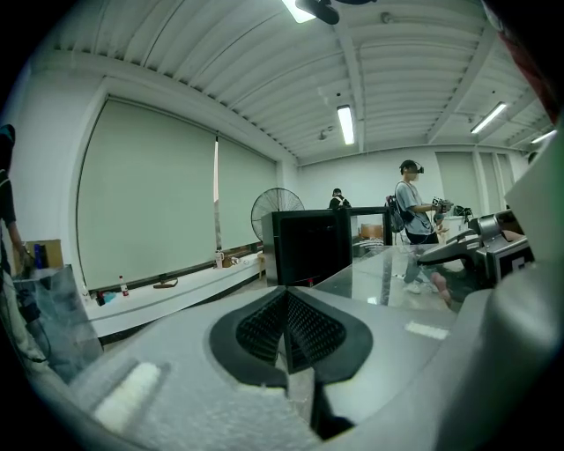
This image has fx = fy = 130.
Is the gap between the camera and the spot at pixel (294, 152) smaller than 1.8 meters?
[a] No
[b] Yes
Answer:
a
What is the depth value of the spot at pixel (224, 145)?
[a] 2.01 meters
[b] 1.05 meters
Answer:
a
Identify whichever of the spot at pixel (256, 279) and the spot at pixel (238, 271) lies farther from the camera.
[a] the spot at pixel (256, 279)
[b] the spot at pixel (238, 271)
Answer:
a
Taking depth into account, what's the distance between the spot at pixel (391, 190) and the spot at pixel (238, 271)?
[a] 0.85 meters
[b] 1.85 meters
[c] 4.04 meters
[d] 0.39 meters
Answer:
c
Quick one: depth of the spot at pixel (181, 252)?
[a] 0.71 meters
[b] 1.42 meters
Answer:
b
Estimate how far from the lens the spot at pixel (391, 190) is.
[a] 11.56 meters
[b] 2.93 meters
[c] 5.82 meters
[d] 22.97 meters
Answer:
b
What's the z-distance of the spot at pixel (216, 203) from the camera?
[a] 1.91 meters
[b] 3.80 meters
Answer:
a
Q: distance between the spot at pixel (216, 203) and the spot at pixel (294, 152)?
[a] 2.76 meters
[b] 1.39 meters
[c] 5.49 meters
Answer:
a
